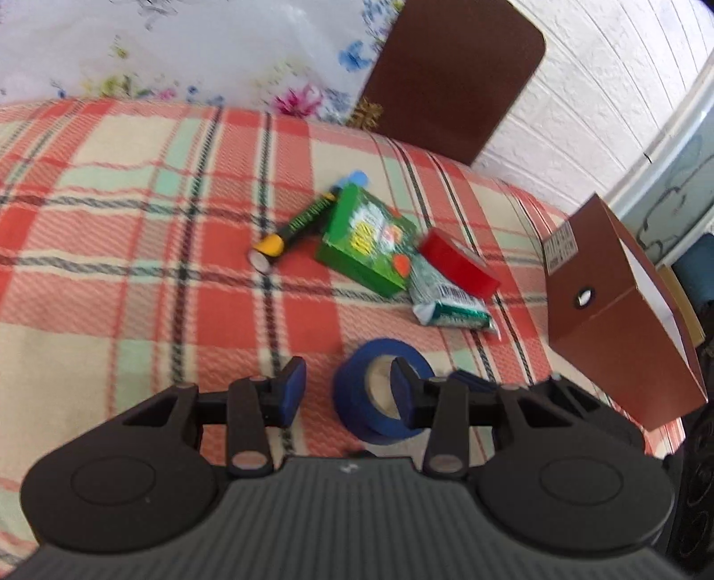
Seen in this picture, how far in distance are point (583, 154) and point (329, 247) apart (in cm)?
59.3

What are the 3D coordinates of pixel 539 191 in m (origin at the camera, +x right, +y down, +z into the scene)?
(0.375, -0.187, 0.550)

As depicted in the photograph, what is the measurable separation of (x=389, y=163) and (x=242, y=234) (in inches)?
7.39

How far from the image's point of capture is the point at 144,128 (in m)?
0.211

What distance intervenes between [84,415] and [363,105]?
14.61 inches

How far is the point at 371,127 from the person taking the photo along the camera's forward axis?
361 millimetres

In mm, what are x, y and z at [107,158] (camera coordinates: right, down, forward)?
(-172, -92, 179)

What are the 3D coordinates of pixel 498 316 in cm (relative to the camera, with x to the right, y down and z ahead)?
(12.8, 2.4, 25.9)

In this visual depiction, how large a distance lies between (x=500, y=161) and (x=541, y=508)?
1.774 ft

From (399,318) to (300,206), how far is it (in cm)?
10.5

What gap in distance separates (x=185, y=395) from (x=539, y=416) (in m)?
0.098

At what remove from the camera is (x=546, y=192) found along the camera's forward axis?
0.556m

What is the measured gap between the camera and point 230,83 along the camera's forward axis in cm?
27.4

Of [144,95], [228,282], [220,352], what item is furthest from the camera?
[144,95]

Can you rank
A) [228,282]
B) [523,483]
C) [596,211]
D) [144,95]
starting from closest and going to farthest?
[523,483]
[228,282]
[144,95]
[596,211]

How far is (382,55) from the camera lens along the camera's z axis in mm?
285

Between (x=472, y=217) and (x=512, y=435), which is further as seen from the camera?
(x=472, y=217)

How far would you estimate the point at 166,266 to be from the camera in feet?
0.524

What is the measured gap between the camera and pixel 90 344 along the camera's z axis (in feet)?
0.394

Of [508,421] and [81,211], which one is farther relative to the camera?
[81,211]

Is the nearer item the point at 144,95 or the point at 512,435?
the point at 512,435

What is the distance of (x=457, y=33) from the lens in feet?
0.887

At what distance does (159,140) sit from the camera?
209 mm
